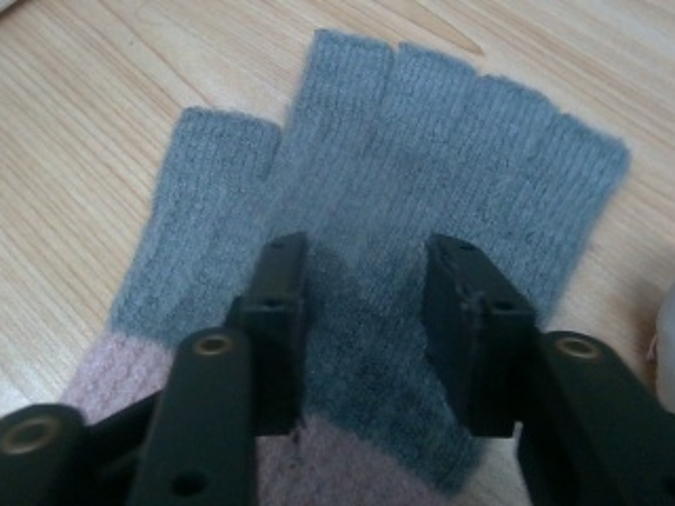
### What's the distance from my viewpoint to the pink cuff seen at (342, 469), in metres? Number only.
0.09

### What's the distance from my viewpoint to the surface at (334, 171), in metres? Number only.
0.12

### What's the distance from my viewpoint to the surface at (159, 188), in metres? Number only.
0.12

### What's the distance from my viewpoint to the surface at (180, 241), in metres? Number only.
0.12

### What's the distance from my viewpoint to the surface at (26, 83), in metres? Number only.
0.13

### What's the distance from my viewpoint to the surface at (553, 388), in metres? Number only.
0.06

